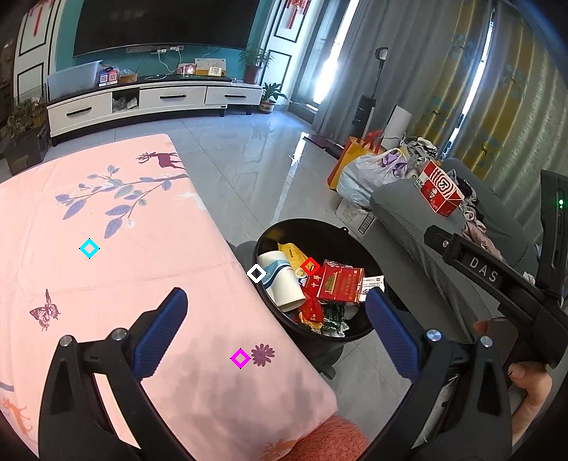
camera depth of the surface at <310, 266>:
36 centimeters
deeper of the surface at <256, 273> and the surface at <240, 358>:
the surface at <256, 273>
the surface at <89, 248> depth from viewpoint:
22 centimeters
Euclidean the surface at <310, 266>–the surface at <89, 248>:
35 centimeters
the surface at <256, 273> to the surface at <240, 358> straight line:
11 centimeters
